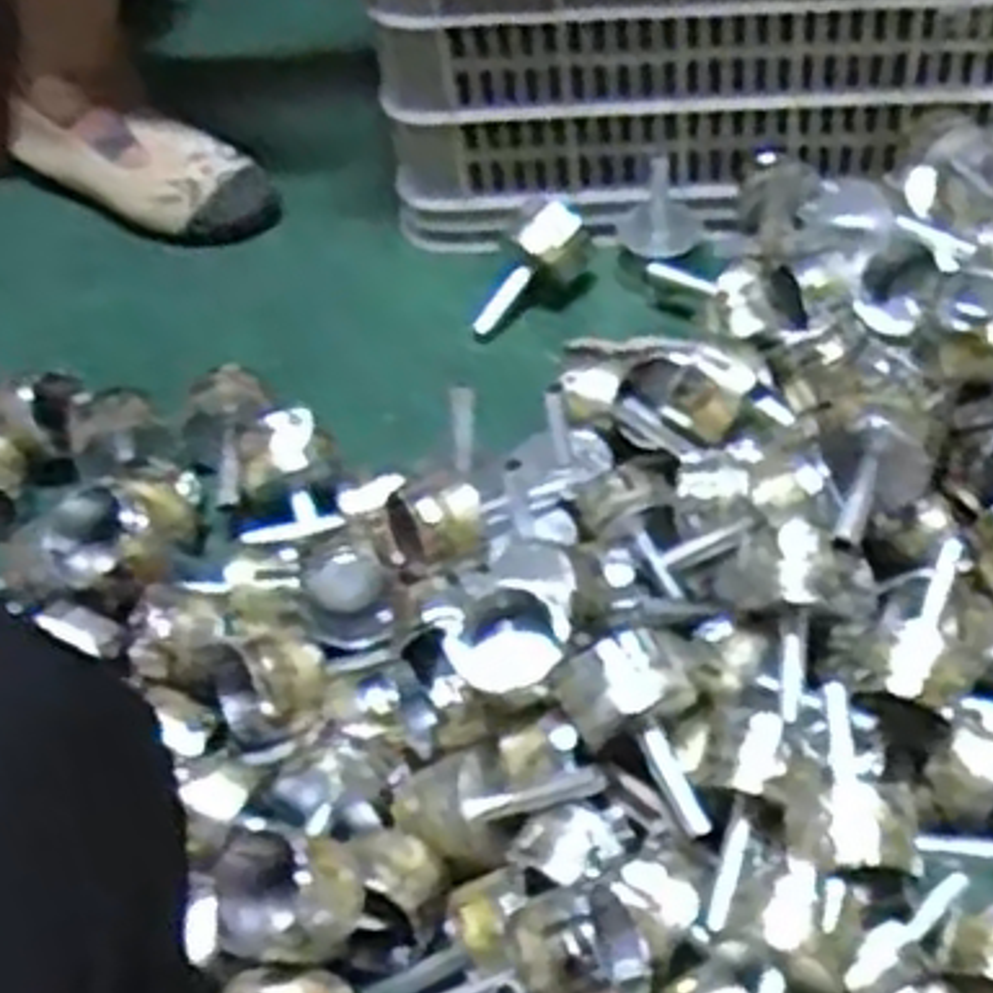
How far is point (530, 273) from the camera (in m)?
1.04
